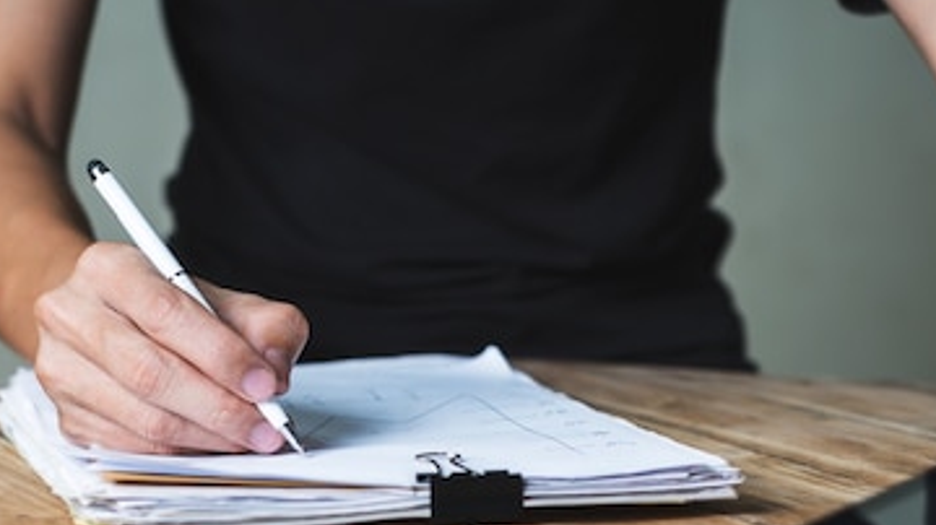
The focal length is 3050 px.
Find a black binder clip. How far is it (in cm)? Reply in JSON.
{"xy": [471, 492], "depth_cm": 102.3}
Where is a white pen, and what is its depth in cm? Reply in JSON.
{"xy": [167, 266], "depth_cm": 109.6}
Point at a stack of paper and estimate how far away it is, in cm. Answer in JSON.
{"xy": [367, 453], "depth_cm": 106.3}
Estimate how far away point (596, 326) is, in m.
1.577
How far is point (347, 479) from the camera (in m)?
1.021
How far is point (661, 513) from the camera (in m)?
1.049
